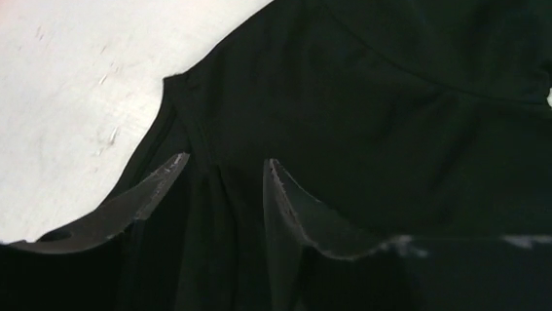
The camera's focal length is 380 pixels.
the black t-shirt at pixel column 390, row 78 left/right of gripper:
right
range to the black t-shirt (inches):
10.0
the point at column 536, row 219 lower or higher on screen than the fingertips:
lower
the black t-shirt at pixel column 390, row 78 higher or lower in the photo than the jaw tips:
higher
